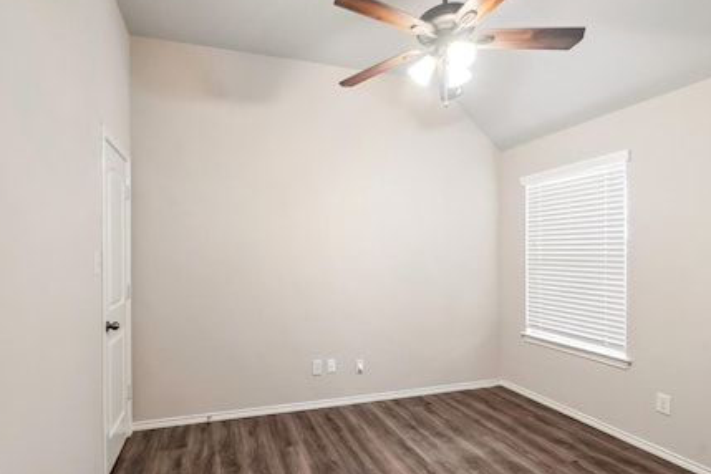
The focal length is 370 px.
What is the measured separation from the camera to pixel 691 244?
247cm

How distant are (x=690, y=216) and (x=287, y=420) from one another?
119 inches

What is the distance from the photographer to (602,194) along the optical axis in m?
2.97

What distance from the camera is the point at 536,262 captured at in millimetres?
3514

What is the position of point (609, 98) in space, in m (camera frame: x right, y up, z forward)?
(1.73, 0.96, 2.83)

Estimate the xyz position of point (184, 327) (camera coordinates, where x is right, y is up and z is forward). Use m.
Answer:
(-1.36, -0.71, 2.70)

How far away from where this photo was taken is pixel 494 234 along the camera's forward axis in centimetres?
388

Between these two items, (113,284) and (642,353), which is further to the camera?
(642,353)

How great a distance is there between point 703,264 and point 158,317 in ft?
11.8

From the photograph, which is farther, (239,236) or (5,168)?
(239,236)

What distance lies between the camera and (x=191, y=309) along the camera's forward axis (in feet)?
8.95

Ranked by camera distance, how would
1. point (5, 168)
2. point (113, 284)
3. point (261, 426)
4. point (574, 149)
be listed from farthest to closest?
point (574, 149), point (261, 426), point (113, 284), point (5, 168)

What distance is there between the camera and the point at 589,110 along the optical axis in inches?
117

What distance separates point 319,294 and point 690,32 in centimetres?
279

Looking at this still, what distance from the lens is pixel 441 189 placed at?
3.64m

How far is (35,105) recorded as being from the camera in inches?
46.9

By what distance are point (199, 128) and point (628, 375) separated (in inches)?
142

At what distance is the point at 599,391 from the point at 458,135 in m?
2.43

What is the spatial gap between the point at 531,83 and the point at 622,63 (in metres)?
0.59

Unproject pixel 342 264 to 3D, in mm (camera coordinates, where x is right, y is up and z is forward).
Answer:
(-152, -249, 3209)

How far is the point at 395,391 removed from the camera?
3338mm

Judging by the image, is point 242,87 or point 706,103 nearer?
point 706,103

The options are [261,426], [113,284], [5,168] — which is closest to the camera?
[5,168]
